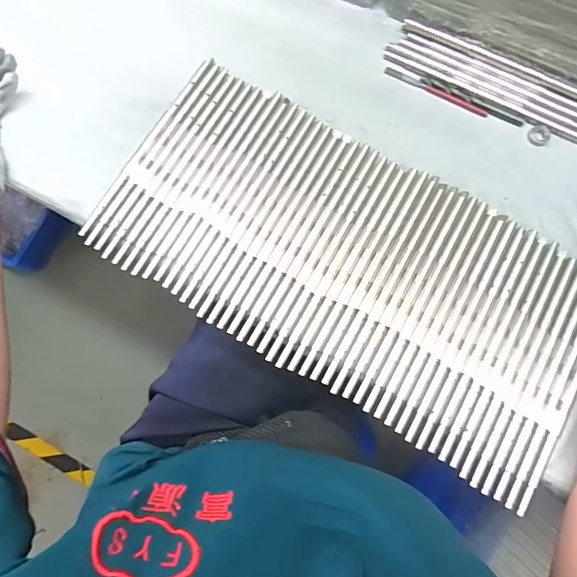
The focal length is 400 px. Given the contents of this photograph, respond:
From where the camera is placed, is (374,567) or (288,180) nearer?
(374,567)

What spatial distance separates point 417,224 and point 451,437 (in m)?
0.18

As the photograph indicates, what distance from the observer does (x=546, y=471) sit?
31.4 cm

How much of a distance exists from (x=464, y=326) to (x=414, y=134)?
0.19 metres

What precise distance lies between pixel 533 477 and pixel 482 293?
0.15 metres

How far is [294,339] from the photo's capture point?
1.101 feet

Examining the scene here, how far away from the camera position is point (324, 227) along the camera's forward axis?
35.4cm

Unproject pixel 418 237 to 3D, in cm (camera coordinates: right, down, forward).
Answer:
(11.6, -4.5, 35.2)

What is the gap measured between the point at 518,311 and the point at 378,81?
0.26 metres

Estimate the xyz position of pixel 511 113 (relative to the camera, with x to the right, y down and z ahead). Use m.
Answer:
(0.213, -0.167, 0.377)

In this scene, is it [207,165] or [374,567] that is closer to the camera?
[374,567]

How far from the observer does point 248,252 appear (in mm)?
350

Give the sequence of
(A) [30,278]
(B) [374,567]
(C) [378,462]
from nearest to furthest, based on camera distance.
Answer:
(B) [374,567]
(C) [378,462]
(A) [30,278]

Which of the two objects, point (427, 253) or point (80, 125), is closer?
point (427, 253)

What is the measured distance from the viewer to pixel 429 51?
1.273 ft

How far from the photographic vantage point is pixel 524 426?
0.32 meters

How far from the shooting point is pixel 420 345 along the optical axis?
0.33 metres

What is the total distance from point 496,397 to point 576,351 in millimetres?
78

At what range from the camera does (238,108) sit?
1.237 feet

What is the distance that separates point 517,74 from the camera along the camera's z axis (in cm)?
37.7

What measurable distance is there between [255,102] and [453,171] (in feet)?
0.65

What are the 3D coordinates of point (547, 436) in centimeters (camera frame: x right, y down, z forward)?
(20.7, 11.8, 31.5)

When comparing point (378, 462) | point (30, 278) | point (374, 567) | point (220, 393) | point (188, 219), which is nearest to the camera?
point (374, 567)
